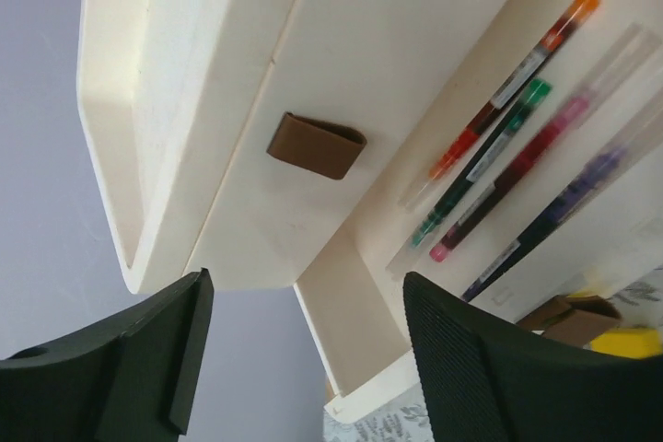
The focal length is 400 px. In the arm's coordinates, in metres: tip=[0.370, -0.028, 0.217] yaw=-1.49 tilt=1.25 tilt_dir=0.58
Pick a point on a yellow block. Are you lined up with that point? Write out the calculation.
Yellow block: at (628, 343)
Where the gripper would land, going straight down: (486, 274)
Offset right in the image ~ 0.044 m
Offset up in the image ~ -0.037 m
Image right, in the arm's axes = (cos(yaw), sin(yaw)) = (cos(-1.49), sin(-1.49)) = (0.081, -0.997)
Image up, in the arm's axes = (-sin(yaw), cos(yaw)) = (0.997, 0.081)
Move = offset right * image right + offset up * image up = 0.044 * (0.081, -0.997) + (-0.037) * (0.997, 0.081) = (-0.033, -0.047) m
Goal = tip + move = (0.370, -0.028) + (-0.033, -0.047) = (0.337, -0.075) m
Length of the move = sqrt((-0.033)**2 + (-0.047)**2) = 0.057 m
Lined up (within 0.02 m)? 0.057 >= 0.02, so no
